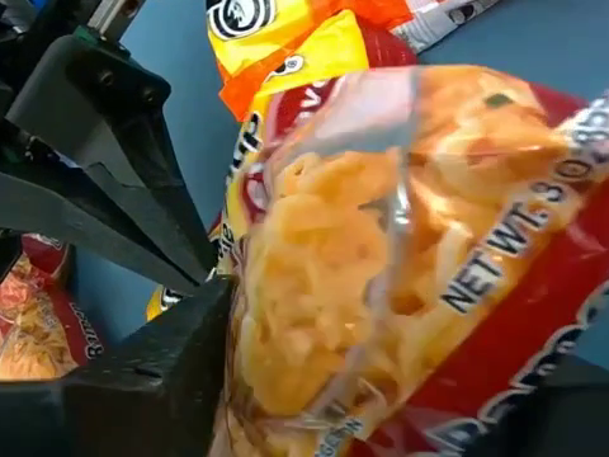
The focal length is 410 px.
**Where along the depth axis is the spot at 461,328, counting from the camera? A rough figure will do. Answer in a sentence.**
The z-distance from the camera to the spot at 461,328 is 6 centimeters.

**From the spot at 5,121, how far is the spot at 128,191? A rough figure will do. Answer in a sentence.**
In the real scene, the spot at 5,121 and the spot at 128,191 are separated by 4 centimeters, point to point.

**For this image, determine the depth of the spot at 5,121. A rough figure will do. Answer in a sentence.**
Looking through the camera, the spot at 5,121 is about 12 centimeters away.

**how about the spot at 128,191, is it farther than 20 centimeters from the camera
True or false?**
False

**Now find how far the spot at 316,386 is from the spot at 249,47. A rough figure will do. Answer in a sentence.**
In the real scene, the spot at 249,47 and the spot at 316,386 are separated by 10 centimeters, point to point.

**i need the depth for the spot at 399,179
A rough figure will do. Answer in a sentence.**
The estimated depth of the spot at 399,179 from the camera is 7 centimeters.

